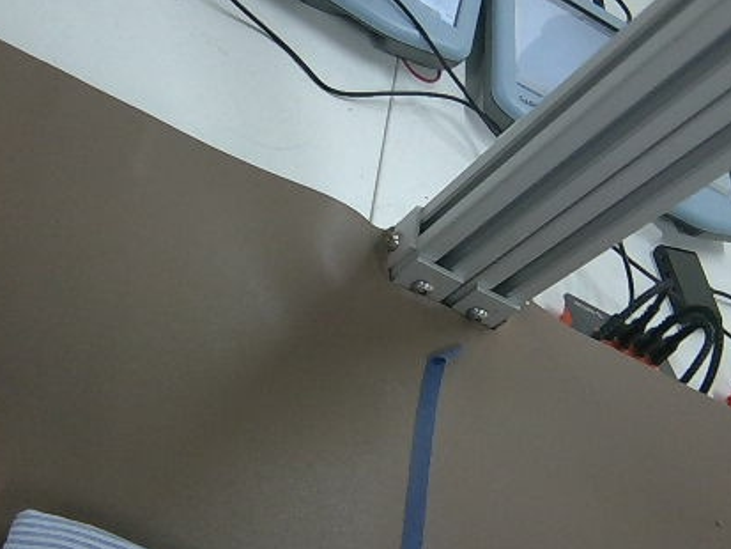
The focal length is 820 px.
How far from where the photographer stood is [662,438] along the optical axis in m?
0.447

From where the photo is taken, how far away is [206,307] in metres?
0.331

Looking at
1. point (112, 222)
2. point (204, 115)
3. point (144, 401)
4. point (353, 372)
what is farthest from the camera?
point (204, 115)

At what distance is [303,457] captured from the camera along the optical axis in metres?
0.322

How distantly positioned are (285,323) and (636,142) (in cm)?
15.5

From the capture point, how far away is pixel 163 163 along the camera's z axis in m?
0.355

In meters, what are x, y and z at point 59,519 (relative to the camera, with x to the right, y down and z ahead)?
(-0.099, 0.079, 0.259)

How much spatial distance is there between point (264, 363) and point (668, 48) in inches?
7.36

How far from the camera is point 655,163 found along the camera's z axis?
0.313 metres

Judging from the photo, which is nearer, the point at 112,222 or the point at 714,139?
the point at 714,139

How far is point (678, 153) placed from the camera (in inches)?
12.12

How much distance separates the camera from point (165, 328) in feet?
1.040

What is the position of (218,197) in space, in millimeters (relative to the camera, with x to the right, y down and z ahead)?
(-65, -34, 362)

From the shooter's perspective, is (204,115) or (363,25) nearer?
(204,115)

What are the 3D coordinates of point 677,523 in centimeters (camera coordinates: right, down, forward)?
(15.6, 12.5, 42.1)

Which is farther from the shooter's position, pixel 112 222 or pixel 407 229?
pixel 407 229

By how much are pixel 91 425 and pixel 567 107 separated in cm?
21.1

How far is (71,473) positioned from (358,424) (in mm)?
121

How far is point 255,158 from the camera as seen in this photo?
0.531 m

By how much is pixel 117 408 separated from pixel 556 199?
0.187m

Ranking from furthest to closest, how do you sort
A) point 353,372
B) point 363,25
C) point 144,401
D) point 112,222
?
point 363,25 → point 353,372 → point 112,222 → point 144,401

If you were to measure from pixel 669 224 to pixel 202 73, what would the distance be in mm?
446

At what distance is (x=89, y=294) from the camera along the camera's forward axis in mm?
306
